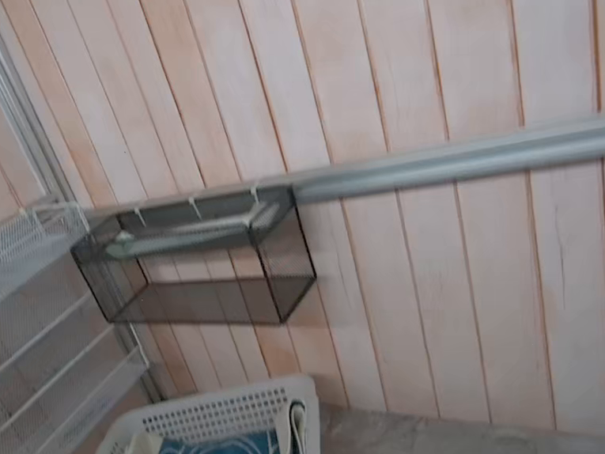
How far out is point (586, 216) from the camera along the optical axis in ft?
2.011

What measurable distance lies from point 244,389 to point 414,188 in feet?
1.233

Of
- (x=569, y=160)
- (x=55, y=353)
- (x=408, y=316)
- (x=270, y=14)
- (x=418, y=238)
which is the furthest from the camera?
(x=55, y=353)

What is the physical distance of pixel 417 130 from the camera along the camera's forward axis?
646 millimetres

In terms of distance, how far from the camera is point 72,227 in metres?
0.812

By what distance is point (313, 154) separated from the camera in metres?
0.708

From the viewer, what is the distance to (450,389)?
2.508 feet

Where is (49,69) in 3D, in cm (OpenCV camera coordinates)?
(-40.1, -22.8, 82.1)

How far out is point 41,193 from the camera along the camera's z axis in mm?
891

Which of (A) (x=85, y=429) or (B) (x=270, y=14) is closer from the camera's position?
(B) (x=270, y=14)

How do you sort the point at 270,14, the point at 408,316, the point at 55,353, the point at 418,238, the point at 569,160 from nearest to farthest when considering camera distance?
the point at 569,160
the point at 270,14
the point at 418,238
the point at 408,316
the point at 55,353

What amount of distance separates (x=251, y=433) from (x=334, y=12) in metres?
0.557

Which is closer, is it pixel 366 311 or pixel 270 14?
pixel 270 14

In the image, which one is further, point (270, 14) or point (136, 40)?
point (136, 40)

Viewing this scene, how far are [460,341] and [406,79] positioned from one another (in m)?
0.327

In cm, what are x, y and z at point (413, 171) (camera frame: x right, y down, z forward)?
(12.2, -5.6, 64.9)

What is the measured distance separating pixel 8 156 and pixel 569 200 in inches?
31.89

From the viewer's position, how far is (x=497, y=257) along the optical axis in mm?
670

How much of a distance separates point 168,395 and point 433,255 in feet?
2.074

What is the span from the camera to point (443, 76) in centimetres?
61.1

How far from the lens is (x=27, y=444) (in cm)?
74.8

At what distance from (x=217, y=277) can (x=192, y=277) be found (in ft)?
0.166

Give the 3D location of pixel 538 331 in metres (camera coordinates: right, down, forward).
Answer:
(0.282, 0.125, 0.683)
